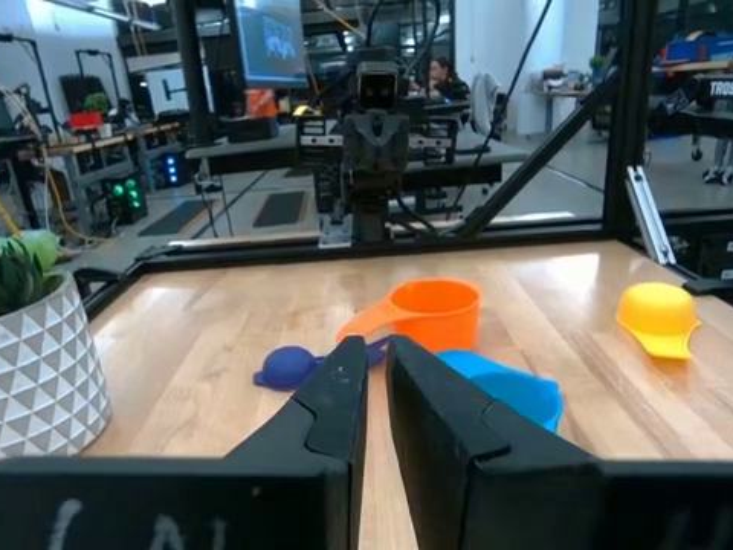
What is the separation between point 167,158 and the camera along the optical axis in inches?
215.54

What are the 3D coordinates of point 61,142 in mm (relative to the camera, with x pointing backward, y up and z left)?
(-4151, 1170, 2693)

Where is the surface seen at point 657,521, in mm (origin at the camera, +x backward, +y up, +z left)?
(-37, -18, -21)

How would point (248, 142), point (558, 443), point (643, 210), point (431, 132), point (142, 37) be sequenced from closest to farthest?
point (558, 443), point (431, 132), point (643, 210), point (248, 142), point (142, 37)

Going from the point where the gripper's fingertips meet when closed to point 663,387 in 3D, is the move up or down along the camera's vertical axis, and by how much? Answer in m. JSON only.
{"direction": "down", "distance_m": 0.068}

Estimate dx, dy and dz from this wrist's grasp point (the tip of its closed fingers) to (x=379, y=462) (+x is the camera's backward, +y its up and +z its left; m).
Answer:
(-0.230, -0.108, -0.007)

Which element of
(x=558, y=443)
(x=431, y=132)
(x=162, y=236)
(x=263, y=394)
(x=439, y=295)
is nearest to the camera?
(x=558, y=443)

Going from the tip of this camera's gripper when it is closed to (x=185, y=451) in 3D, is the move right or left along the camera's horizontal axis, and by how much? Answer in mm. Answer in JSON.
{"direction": "left", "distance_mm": 137}

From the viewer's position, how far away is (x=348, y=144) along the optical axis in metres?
0.548

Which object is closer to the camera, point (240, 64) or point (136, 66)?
point (240, 64)

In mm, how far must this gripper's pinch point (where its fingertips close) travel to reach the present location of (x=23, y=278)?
315

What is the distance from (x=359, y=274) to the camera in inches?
27.42

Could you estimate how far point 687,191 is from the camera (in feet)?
13.504

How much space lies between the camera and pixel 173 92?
5.134 m

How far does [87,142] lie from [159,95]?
3.748 ft

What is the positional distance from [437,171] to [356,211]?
1.503ft

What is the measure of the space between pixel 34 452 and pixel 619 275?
632mm

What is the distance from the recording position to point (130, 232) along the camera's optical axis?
14.147ft

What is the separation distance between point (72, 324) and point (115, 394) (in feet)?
0.369

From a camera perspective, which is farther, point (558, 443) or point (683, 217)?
point (683, 217)

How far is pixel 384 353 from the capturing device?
458mm

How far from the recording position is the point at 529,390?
35.3 cm

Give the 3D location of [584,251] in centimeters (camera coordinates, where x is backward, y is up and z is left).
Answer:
(-72.1, 3.3, -30.4)

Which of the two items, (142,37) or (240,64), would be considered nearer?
(240,64)

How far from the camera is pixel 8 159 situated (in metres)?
3.804

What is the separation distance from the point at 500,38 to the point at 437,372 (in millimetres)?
5895

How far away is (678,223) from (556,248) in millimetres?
187
